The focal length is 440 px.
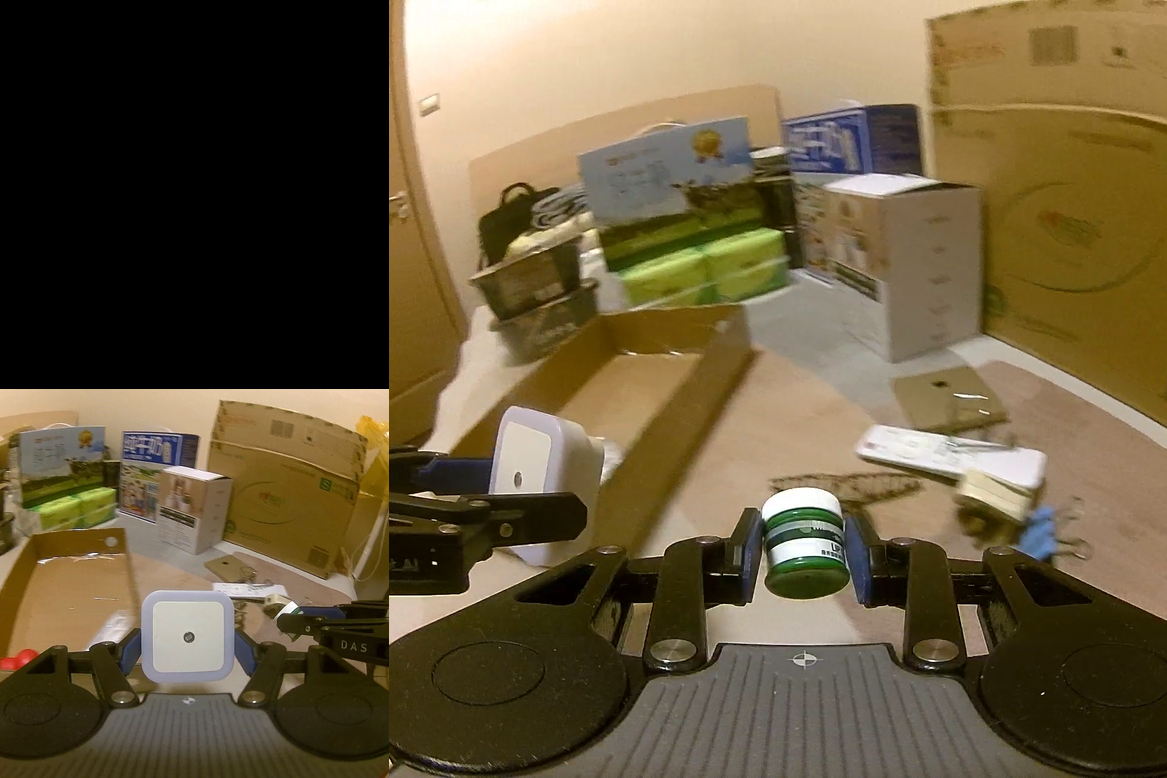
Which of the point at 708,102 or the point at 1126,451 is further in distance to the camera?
the point at 708,102

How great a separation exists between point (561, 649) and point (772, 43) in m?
2.176

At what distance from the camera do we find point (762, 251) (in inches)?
27.01

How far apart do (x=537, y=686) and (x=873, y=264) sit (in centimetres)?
44.8

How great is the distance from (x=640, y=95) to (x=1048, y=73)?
1.703m

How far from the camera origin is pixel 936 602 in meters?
0.067

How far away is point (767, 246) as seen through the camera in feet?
2.249

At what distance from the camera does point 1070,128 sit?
288 mm

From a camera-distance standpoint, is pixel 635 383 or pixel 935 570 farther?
pixel 635 383

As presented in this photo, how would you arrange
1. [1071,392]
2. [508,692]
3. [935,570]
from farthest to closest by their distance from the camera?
[1071,392], [935,570], [508,692]

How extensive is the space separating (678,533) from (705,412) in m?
0.134

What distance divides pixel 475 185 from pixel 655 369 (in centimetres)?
147.1

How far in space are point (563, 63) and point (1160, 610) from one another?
6.948 feet

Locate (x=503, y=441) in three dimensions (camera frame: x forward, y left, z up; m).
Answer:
(0.183, 0.132, -0.023)

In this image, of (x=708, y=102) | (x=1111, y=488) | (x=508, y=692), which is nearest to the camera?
(x=508, y=692)

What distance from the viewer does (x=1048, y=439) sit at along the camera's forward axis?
33.0 cm

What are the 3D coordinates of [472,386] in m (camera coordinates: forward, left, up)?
(0.642, 0.524, 0.012)

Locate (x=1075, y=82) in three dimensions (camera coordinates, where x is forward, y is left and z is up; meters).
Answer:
(0.260, -0.256, 0.279)

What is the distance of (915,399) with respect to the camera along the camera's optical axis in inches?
15.66

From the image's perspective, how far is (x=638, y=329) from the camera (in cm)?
56.8

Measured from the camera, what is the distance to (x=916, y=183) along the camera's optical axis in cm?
40.4

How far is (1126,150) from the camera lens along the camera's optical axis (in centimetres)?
24.7

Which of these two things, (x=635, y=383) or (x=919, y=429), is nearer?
(x=919, y=429)
